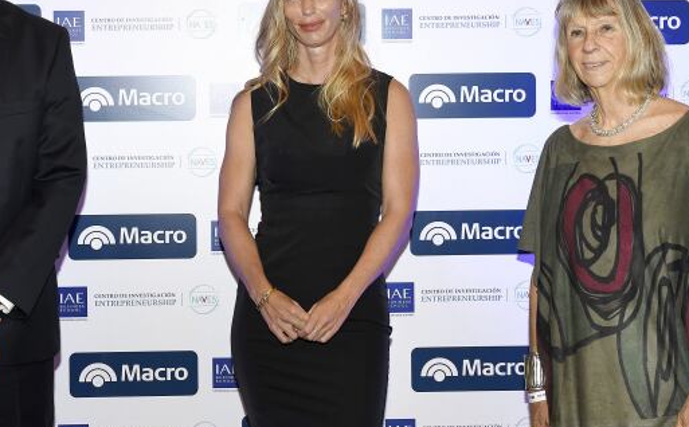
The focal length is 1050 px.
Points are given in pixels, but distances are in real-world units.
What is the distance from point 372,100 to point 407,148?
6.8 inches

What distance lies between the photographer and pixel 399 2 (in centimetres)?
389

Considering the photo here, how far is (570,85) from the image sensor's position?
8.66ft

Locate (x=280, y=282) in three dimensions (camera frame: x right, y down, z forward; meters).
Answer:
(-0.18, 0.20, 2.98)

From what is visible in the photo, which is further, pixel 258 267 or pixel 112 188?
pixel 112 188

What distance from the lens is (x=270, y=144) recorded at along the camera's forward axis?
303 centimetres

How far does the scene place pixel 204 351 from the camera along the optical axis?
153 inches

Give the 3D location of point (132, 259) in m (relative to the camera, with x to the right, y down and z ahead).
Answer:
(-0.78, 0.17, 3.85)

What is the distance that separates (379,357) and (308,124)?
699 millimetres

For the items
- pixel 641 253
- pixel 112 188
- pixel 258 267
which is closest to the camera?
pixel 641 253

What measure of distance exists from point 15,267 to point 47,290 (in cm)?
19

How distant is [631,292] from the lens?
2414mm

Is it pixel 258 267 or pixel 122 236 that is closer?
pixel 258 267

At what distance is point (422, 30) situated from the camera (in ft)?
12.8

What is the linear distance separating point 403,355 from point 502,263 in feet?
1.65

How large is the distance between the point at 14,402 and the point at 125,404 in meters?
1.20

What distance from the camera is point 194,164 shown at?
12.7ft

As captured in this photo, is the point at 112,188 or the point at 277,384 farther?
the point at 112,188

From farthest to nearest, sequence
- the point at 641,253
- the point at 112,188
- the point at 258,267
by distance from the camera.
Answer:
the point at 112,188
the point at 258,267
the point at 641,253

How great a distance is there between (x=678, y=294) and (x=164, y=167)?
6.72 ft

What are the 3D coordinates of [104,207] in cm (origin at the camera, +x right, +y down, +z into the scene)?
(-88, -2, 383)

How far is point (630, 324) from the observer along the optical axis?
2416mm

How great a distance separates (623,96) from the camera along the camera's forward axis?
2.51m
